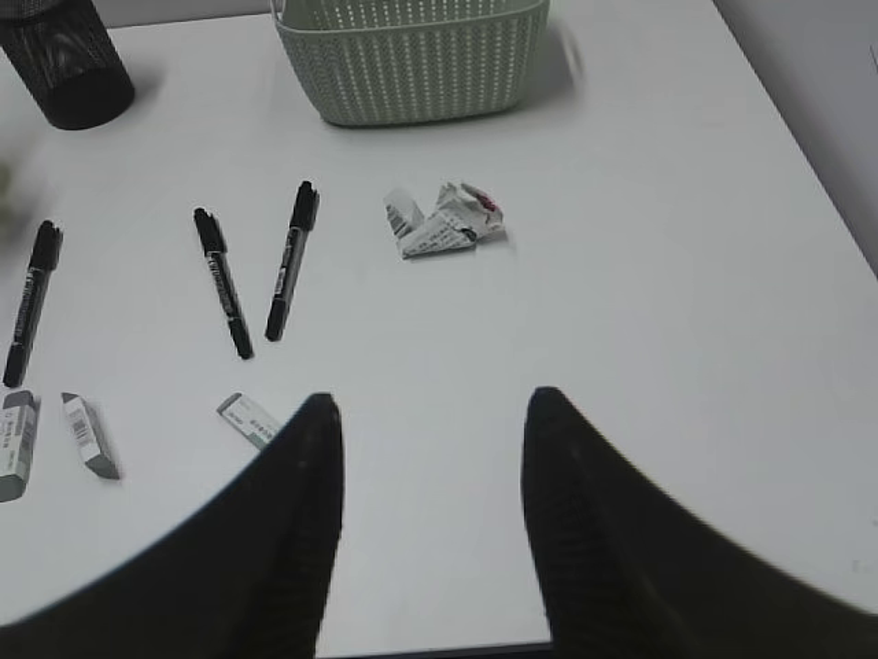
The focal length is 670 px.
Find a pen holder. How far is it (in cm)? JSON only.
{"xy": [62, 55], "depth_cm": 53.3}
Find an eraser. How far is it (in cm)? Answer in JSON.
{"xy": [254, 422], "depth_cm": 36.6}
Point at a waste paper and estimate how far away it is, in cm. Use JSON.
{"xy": [442, 220], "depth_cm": 43.8}
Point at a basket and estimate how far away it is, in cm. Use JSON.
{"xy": [413, 62], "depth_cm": 47.7}
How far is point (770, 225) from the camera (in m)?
0.437
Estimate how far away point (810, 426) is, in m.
0.351
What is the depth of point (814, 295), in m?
0.400
